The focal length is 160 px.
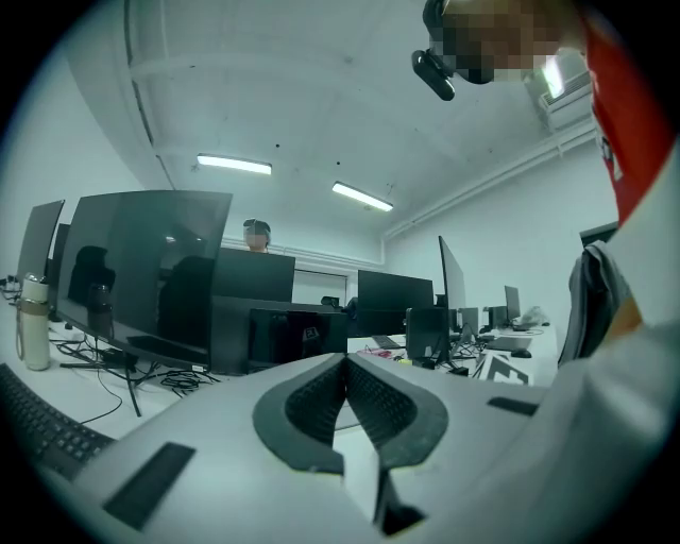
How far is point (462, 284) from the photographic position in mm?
713

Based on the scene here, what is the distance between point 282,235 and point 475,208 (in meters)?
3.638

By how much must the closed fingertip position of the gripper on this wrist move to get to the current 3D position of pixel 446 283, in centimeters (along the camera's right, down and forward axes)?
(28.6, -2.1, 28.7)

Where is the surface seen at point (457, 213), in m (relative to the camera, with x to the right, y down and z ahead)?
(2.061, -1.035, 2.379)

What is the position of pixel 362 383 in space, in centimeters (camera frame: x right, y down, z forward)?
(1.3, 6.9, 8.7)

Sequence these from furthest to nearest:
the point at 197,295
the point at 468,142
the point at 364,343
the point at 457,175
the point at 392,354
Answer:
the point at 457,175, the point at 468,142, the point at 364,343, the point at 392,354, the point at 197,295

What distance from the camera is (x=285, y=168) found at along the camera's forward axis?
99.71 inches

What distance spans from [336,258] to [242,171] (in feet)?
8.568

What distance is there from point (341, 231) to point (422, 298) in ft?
9.858

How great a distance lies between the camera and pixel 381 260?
3897mm

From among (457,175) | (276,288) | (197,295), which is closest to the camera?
(197,295)

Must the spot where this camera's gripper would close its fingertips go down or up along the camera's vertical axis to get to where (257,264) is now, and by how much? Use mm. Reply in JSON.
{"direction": "up", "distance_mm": 86}

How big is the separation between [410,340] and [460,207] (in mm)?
2822

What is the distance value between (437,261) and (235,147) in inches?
161.11

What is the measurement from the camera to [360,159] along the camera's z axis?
2.364 m

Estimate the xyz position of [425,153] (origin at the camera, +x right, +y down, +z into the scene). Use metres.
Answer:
(1.356, -1.895, 2.051)

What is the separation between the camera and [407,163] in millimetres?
2293

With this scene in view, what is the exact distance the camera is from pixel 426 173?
2408 mm

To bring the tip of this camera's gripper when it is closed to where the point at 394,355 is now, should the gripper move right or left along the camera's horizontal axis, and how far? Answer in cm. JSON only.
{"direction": "right", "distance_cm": 26.9}

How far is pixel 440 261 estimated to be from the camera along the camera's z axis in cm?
259.9

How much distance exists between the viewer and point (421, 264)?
2958 mm

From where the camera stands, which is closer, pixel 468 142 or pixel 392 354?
pixel 392 354

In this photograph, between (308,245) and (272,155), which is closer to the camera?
(272,155)

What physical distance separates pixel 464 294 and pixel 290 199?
349.7 cm

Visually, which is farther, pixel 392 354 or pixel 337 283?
pixel 337 283

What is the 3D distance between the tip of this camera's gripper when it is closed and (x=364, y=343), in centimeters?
102.1

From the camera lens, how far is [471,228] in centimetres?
213.9
